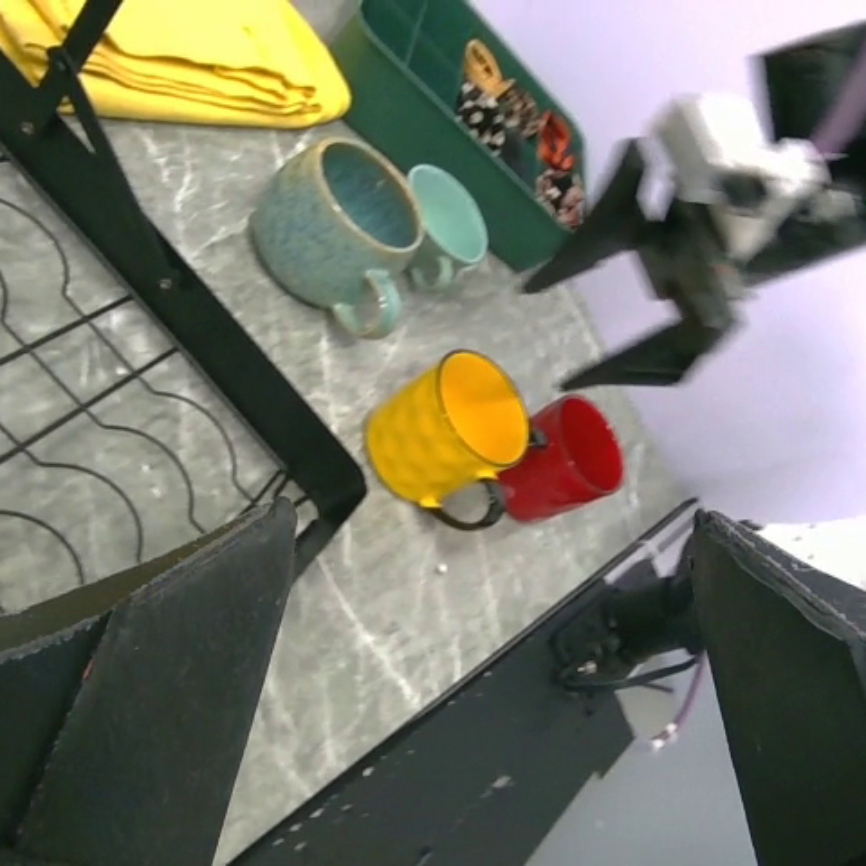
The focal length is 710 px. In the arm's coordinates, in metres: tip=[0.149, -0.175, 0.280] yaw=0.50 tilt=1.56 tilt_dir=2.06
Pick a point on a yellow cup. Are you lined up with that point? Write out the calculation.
Yellow cup: at (475, 414)
Spot straight below the gripper: (25, 744)
Gap right in the image ≈ 0.187 m
Gap up in the image ≈ 0.266 m
Image right, in the arm's axes = (cos(yaw), sin(yaw)) = (cos(0.50), sin(0.50)) = (0.878, 0.479)
Image up, in the arm's axes = (-sin(yaw), cos(yaw)) = (-0.479, 0.878)
Move = gap right × image right + gap up × image up = 0.187 × (0.878, 0.479) + 0.266 × (-0.479, 0.878) = (0.037, 0.323) m
New position = tip + move = (0.149, -0.175) + (0.037, 0.323) = (0.186, 0.148) m
Distance to move = √(0.037² + 0.323²) = 0.325 m
Lined up (within 0.02 m)? 0.325 ≥ 0.02, so no
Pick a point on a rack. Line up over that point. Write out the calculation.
Rack: at (118, 415)
Spot straight below the gripper: (25, 744)
Gap right in the image ≈ -0.022 m, after correcting for the viewing angle (in raw pixels, the point is right of the landing spot)
Gap up in the image ≈ 0.164 m
Image right, in the arm's axes = (cos(yaw), sin(yaw)) = (cos(0.50), sin(0.50)) = (0.878, 0.479)
Image up, in the arm's axes = (-sin(yaw), cos(yaw)) = (-0.479, 0.878)
Move = gap right × image right + gap up × image up = -0.022 × (0.878, 0.479) + 0.164 × (-0.479, 0.878) = (-0.098, 0.133) m
New position = tip + move = (0.149, -0.175) + (-0.098, 0.133) = (0.051, -0.042) m
Distance to move = √((-0.098)² + 0.133²) = 0.165 m
Lined up before moving (within 0.02 m)? 0.165 ≥ 0.02, so no
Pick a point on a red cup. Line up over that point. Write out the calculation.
Red cup: at (571, 468)
Spot straight below the gripper: (25, 744)
Gap right in the image ≈ 0.260 m
Gap up in the image ≈ 0.240 m
Image right, in the arm's axes = (cos(yaw), sin(yaw)) = (cos(0.50), sin(0.50)) = (0.878, 0.479)
Image up, in the arm's axes = (-sin(yaw), cos(yaw)) = (-0.479, 0.878)
Move = gap right × image right + gap up × image up = 0.260 × (0.878, 0.479) + 0.240 × (-0.479, 0.878) = (0.113, 0.335) m
New position = tip + move = (0.149, -0.175) + (0.113, 0.335) = (0.262, 0.160) m
Distance to move = √(0.113² + 0.335²) = 0.354 m
Lined up before moving (within 0.02 m)? 0.354 ≥ 0.02, so no
